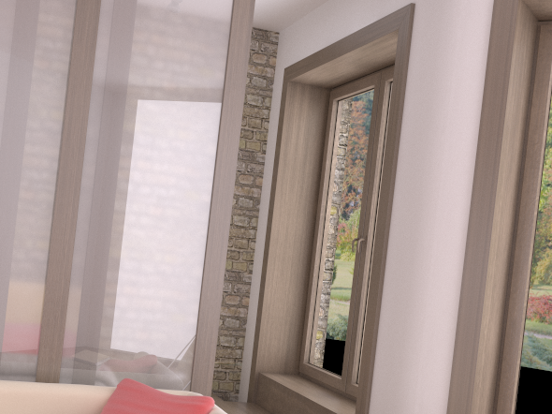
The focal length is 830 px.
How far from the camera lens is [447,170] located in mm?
4214

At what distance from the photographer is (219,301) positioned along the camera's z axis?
151 inches

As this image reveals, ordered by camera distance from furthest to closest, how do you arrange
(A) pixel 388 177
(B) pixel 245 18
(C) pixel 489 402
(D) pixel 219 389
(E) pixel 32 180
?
(D) pixel 219 389
(A) pixel 388 177
(C) pixel 489 402
(B) pixel 245 18
(E) pixel 32 180

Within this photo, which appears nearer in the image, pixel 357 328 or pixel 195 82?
pixel 195 82

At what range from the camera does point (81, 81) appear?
365cm

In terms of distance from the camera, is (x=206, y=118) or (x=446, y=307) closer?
(x=206, y=118)

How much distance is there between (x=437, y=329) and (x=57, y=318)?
6.09ft

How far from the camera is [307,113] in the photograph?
660cm

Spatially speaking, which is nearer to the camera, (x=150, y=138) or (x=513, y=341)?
(x=150, y=138)

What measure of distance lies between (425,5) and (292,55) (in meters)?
2.09

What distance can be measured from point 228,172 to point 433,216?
3.63ft

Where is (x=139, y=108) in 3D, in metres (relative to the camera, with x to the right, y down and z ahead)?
(-0.61, -0.44, 3.74)

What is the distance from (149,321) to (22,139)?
979 millimetres

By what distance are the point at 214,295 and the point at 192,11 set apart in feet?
4.26

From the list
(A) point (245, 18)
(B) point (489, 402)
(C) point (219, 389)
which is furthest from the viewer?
(C) point (219, 389)

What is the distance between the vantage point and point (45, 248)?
3.64m

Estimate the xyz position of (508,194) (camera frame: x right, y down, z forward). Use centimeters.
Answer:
(117, -6, 423)

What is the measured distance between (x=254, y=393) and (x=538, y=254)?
2.86 m

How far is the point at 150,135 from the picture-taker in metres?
3.76

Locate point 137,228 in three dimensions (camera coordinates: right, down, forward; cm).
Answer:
(-63, 10, 373)

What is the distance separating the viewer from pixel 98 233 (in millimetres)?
3668

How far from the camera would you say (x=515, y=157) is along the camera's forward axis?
428 centimetres

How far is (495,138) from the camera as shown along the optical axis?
4.08m
